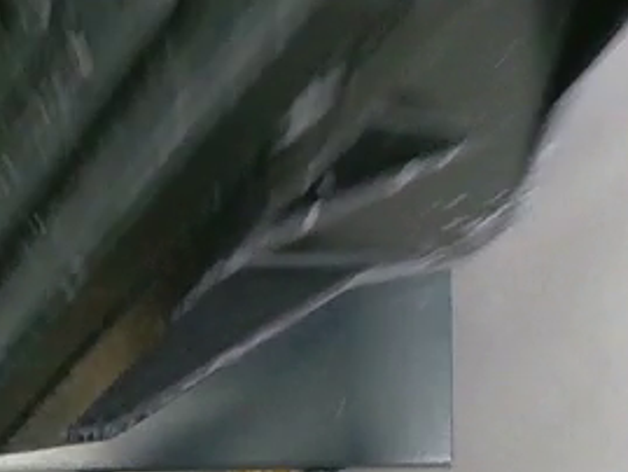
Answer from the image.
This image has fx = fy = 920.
<question>3 cm — is pixel <222, 101> closer than that to the camera? Return a boolean.</question>
<answer>false</answer>
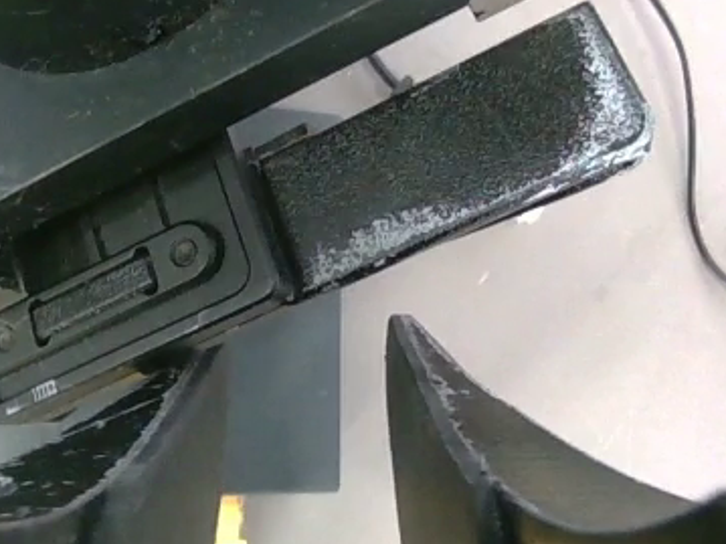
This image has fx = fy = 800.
<question>20 cm — is pixel <462, 160> closer than that to the camera? Return a boolean.</question>
<answer>true</answer>
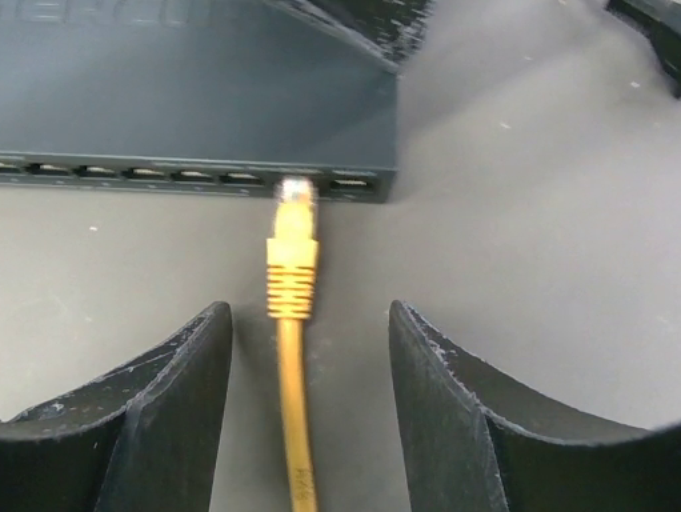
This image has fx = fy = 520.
<question>24 cm — is pixel <565, 14> closer than that to the camera? Return a boolean.</question>
<answer>true</answer>
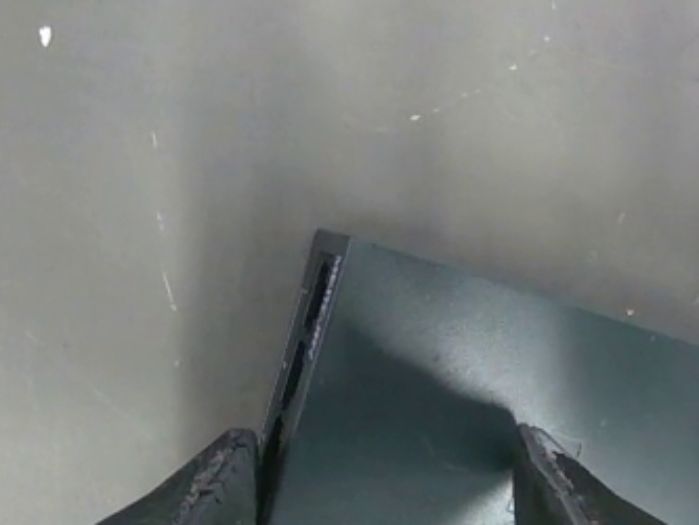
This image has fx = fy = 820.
<question>42 cm — is pixel <540, 265> closer than that to the camera? Return a boolean.</question>
<answer>true</answer>
